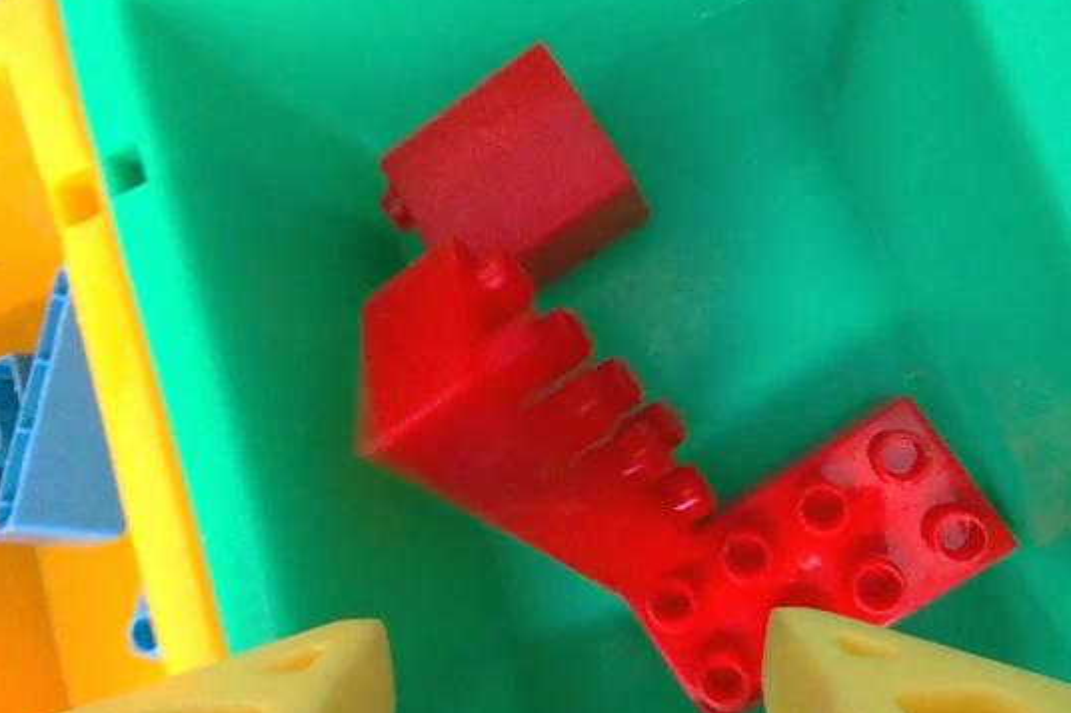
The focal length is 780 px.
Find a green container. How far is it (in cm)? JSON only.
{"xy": [926, 118], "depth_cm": 11.1}
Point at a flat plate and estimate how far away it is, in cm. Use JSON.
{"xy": [846, 538], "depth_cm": 13.9}
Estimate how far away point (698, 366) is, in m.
0.162
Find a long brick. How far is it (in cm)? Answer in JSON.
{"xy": [506, 416], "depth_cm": 10.9}
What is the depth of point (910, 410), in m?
0.140
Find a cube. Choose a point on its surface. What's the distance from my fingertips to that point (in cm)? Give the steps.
Where the fingertips would meet: pixel (577, 651), depth ≈ 9.3 cm
Cube: pixel (516, 176), depth ≈ 14.0 cm
Forward = object depth − fingertip depth = 14.0 − 9.3 = 4.7 cm
Right of the fingertips ≈ -1.0 cm
Down from the fingertips ≈ -6.8 cm
Total distance = √(forward² + right² + down²) = √(4.7² + (-1.0)² + (-6.8)²) = 8.3 cm
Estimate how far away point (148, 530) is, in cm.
10.6
